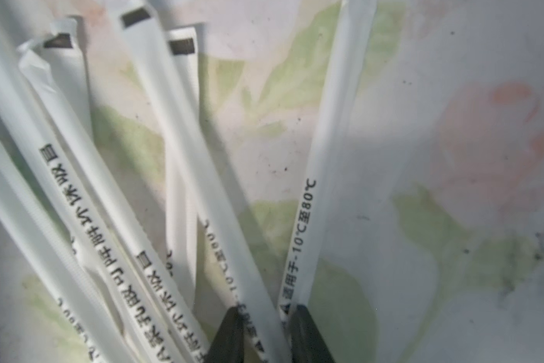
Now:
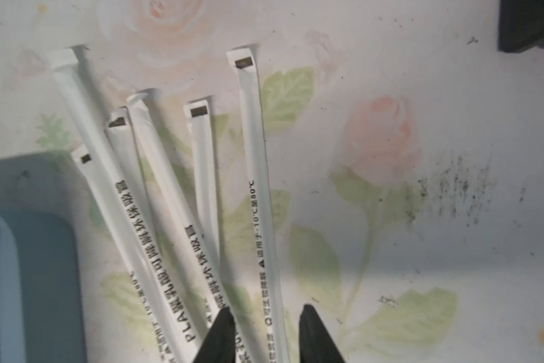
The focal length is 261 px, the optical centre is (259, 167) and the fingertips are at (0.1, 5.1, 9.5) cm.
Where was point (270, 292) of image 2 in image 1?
[271, 353]
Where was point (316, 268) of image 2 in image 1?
[342, 331]
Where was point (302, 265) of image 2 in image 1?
[322, 321]
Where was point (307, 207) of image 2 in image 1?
[346, 239]
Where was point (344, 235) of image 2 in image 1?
[395, 292]
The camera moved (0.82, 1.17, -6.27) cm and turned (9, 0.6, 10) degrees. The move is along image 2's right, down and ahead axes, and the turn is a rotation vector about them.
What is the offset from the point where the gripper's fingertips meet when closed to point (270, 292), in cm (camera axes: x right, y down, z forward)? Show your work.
In image 1: (271, 353)
Lens distortion: small
Corrected for the turn = (271, 353) rotated by (-9, -0.6, -10) degrees = (310, 417)
Parallax in y = 417 - 292 = 125 px
Pixels from centre = 417 - 167 = 250 px
Depth = (focal length · move down - pixels from centre · move ahead) / parallax = (261 · 1.17 - 250 · (-6.27)) / 125 = (305.37 - (-1567.5)) / 125 = 1872.87 / 125 = 15.0 cm
Right of the camera ≈ 0.6 cm
Down from the camera ≈ 6.7 cm
Offset = (right, down, depth) - fingertips = (0.6, 6.7, 15.0) - (0.1, 5.1, 9.5) = (0.5, 1.6, 5.5) cm
Would the fingertips close on that exact spot? no
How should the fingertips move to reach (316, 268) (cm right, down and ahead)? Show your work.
In image 1: (342, 331)
Lens distortion: small
Corrected for the turn = (342, 331) rotated by (-9, -0.6, -10) degrees = (383, 374)
Parallax in y = 374 - 268 = 106 px
Pixels from centre = 374 - 167 = 207 px
Depth = (focal length · move down - pixels from centre · move ahead) / parallax = (261 · 1.17 - 207 · (-6.27)) / 106 = (305.37 - (-1297.89)) / 106 = 1603.26 / 106 = 15.1 cm
Right of the camera ≈ 3.3 cm
Down from the camera ≈ 5.4 cm
Offset = (right, down, depth) - fingertips = (3.3, 5.4, 15.1) - (0.1, 5.1, 9.5) = (3.2, 0.3, 5.6) cm
Would the fingertips close on that exact spot? no
